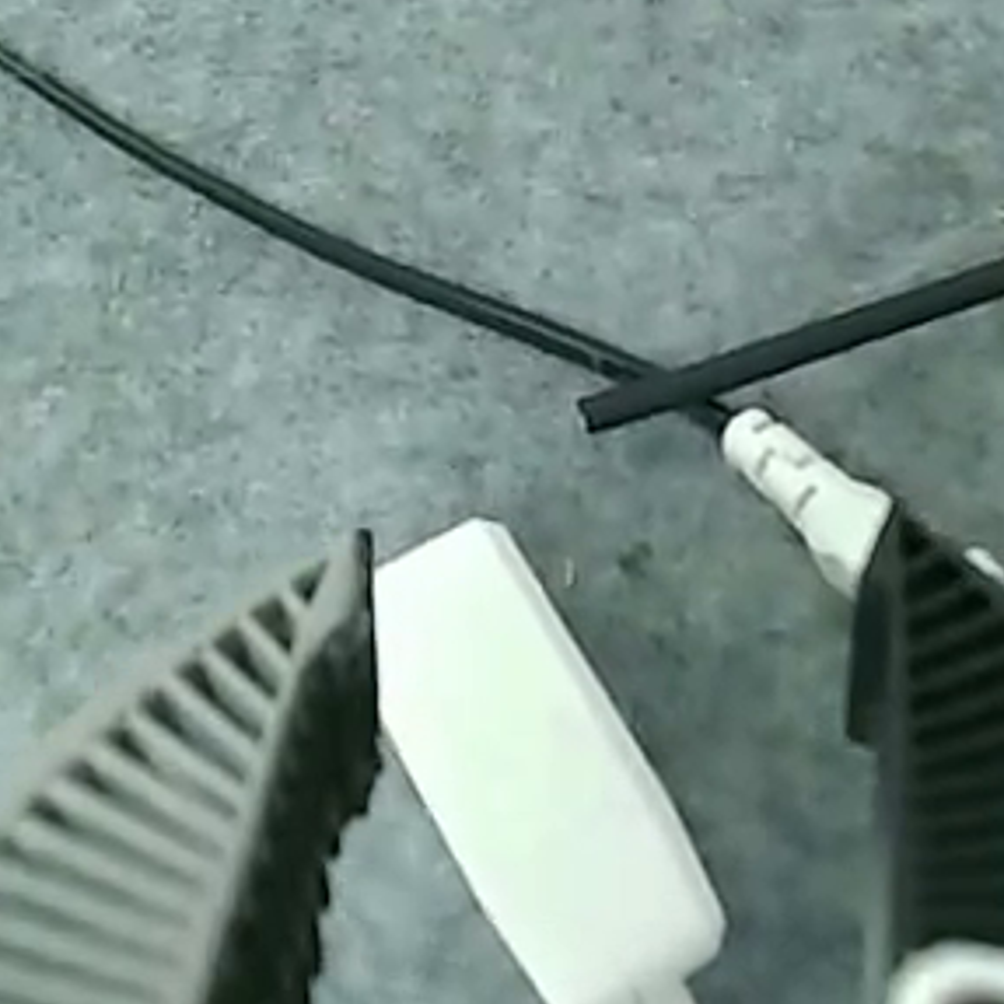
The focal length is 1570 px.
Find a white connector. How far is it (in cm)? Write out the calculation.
Position in the image: (554, 813)
Opposite edges: (460, 863), (643, 759)
Span in pixels = √((643 - 460)² + (863 - 759)²) = 210 px
Physical span ≈ 2.1 cm
Distance from the camera = focal length · physical span / span in pixels = 1570 · 2.1 / 210 = 15.7 cm
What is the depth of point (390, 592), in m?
0.166
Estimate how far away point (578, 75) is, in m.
0.231
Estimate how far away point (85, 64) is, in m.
0.236
